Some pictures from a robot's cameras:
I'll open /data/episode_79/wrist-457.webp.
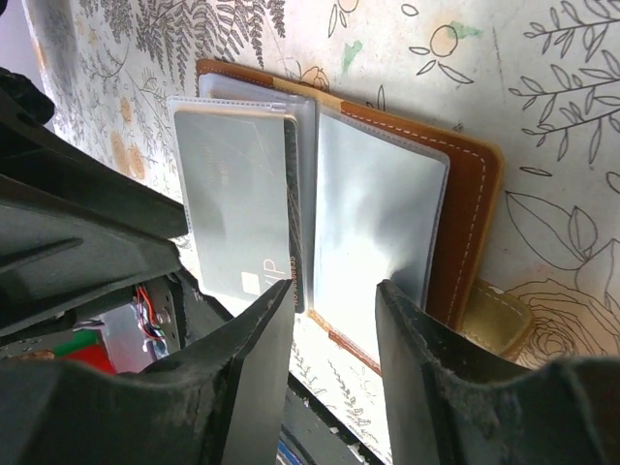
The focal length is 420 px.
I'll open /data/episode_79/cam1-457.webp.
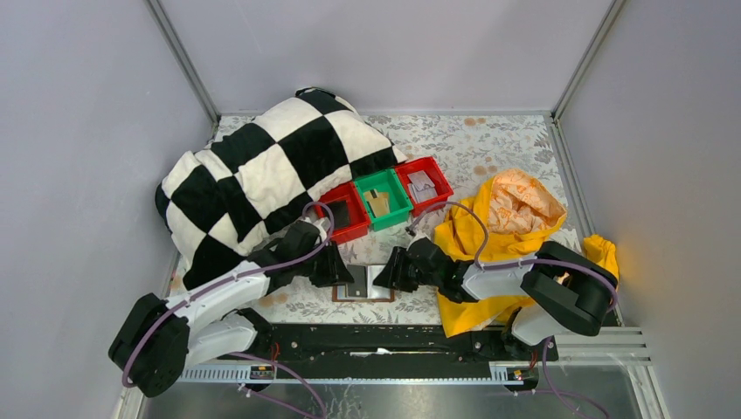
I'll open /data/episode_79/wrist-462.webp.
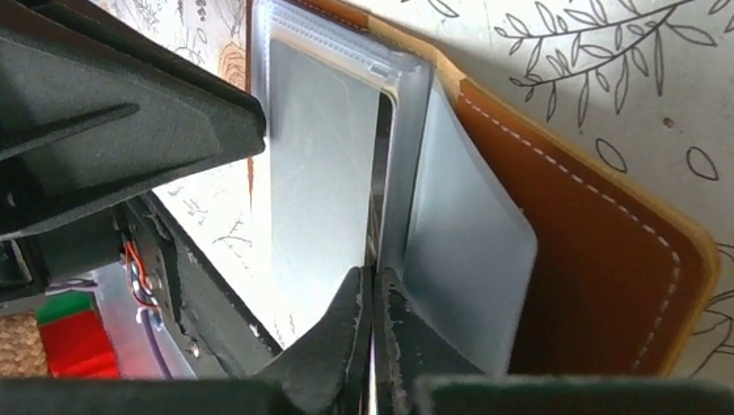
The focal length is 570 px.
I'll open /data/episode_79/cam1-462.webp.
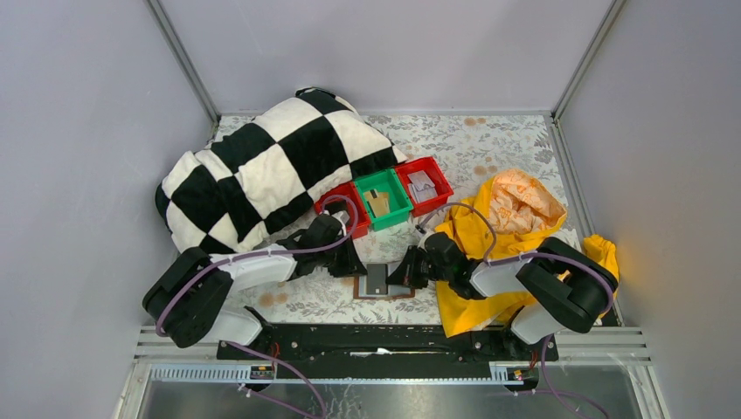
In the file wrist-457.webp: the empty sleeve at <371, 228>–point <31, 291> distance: 133 mm.
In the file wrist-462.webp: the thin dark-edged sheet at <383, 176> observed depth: 134 mm.
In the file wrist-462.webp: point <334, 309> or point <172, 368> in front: Point <334, 309>.
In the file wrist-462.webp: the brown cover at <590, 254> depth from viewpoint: 103 mm.
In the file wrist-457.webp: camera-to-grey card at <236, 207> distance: 175 mm.
